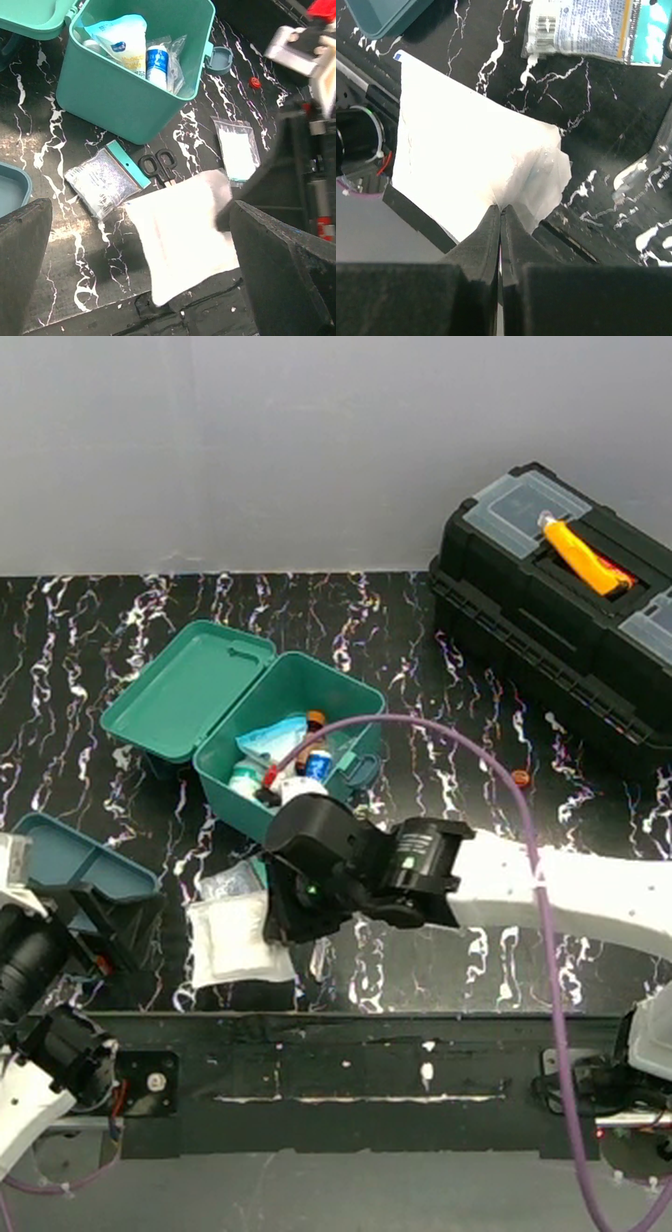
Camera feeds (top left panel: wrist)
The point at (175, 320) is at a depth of 36.7 cm.
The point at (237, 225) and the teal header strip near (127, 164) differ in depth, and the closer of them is the point at (237, 225).
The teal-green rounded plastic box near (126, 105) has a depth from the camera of 36.3 cm.
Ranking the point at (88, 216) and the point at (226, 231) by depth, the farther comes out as the point at (88, 216).
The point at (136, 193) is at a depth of 40.5 cm.
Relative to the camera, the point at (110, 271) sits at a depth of 34.9 cm.
